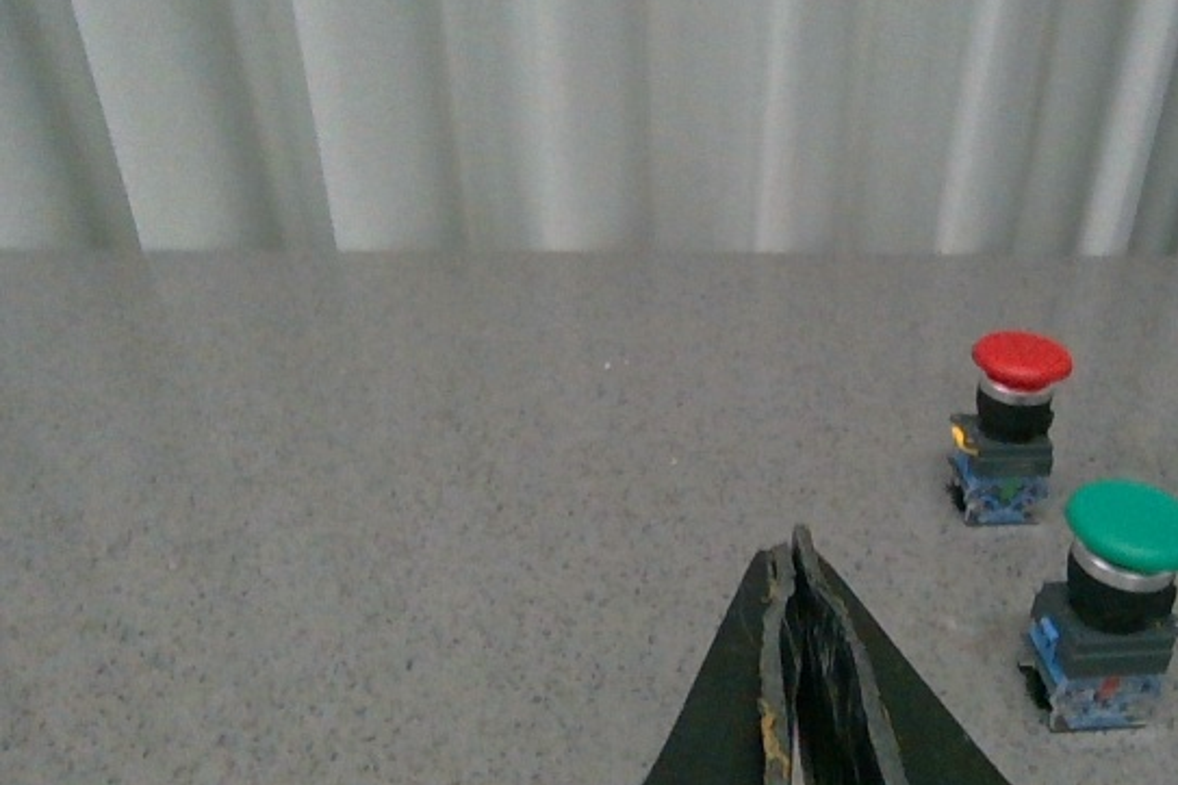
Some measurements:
> Because of the green button near (1124, 521), which side of the frame is the risky lane, left or right?
Right
> Would turning the camera to the left make the red button near (1025, 361) drift toward the edge of the frame?
Yes
> Someone sees this photo directly on a screen. Which half, right or left, should they look at to find the red button near (1025, 361)?
Right
> Once the picture is rotated 180 degrees, which would have the smaller top-origin y pixel value, the red button near (1025, 361) or the green button near (1124, 521)?
The green button
